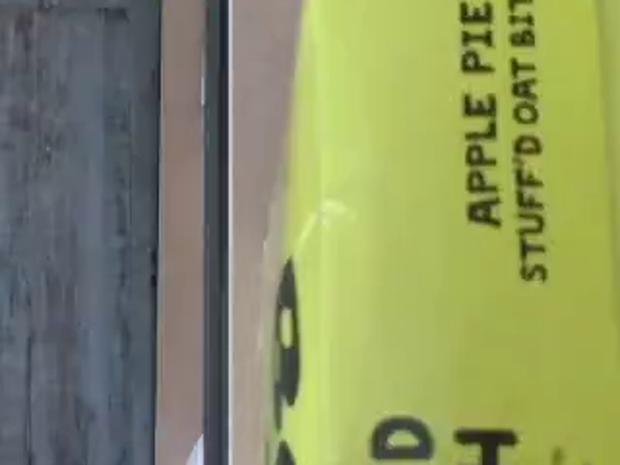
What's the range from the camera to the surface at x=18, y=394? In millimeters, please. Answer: 972 mm.
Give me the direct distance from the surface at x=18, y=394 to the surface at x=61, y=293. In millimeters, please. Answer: 95 mm.
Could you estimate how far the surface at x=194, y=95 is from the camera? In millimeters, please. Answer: 994 mm.
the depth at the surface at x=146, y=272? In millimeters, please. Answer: 1021 mm.
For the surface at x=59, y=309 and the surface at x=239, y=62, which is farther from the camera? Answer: The surface at x=59, y=309.
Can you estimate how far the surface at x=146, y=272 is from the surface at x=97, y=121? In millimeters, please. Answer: 148 mm.
